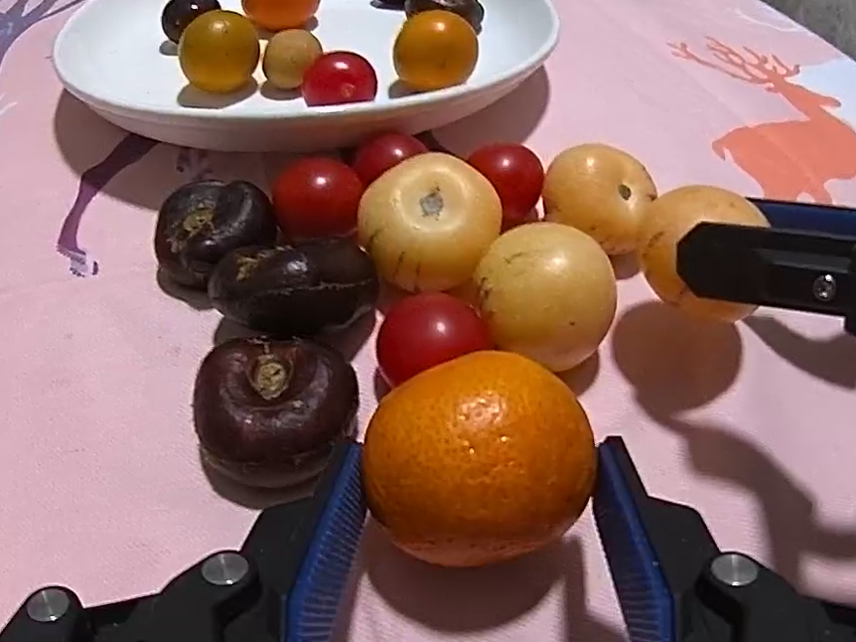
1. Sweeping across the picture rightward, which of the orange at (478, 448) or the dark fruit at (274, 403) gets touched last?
the orange
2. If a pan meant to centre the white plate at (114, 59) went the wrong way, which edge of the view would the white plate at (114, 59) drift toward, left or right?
left
